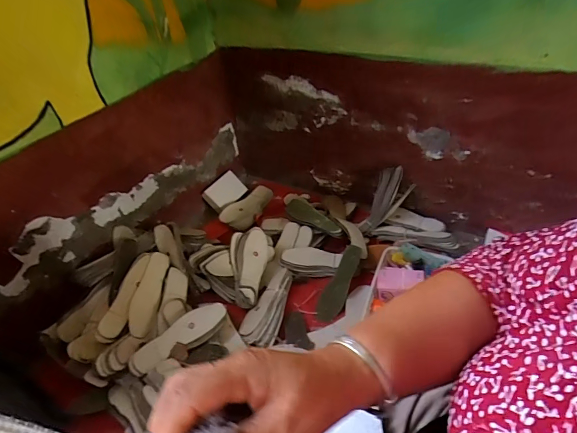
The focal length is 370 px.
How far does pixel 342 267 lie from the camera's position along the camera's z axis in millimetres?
1050

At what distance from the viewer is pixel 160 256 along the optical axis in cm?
107.4

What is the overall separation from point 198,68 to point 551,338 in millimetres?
1299

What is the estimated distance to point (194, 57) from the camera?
125.1 centimetres

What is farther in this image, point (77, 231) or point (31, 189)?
point (77, 231)

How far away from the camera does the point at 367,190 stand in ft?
4.255

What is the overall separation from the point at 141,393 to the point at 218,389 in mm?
739

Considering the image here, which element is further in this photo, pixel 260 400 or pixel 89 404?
pixel 89 404

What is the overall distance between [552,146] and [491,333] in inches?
32.33

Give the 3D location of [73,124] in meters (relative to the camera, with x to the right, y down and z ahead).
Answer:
(-0.552, -0.235, 0.953)

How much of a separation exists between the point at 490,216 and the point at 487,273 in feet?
2.853

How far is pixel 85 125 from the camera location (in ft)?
3.201

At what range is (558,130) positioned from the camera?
884 millimetres

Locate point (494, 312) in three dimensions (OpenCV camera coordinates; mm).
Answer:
(170, 79, 306)

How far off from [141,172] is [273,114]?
0.504m

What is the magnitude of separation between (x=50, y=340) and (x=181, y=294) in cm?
33.5

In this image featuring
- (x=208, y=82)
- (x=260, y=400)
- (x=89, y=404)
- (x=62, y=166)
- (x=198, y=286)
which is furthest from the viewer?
(x=208, y=82)

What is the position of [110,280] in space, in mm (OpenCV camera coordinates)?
(-494, 177, 1027)

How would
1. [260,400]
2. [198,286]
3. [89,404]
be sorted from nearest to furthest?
[260,400] → [89,404] → [198,286]

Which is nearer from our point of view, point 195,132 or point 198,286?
point 198,286

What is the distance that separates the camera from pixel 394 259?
1.012m

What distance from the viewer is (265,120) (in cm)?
139.0

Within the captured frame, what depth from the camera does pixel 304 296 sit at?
1.055 meters
